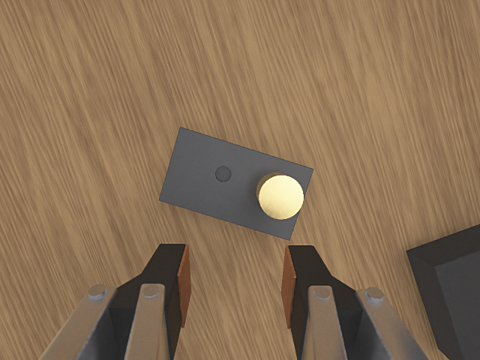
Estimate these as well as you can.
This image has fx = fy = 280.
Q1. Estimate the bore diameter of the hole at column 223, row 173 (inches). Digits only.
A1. 0.4

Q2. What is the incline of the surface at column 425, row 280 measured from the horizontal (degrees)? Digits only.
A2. 90

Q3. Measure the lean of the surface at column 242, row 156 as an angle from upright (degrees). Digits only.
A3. 90

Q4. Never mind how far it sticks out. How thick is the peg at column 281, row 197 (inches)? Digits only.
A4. 1.0

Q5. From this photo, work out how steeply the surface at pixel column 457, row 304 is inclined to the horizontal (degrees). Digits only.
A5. 0

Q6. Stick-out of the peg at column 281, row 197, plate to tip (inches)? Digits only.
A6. 1.0

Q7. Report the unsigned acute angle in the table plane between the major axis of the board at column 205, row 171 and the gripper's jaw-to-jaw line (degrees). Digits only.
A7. 16

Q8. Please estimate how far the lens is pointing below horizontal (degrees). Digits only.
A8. 85

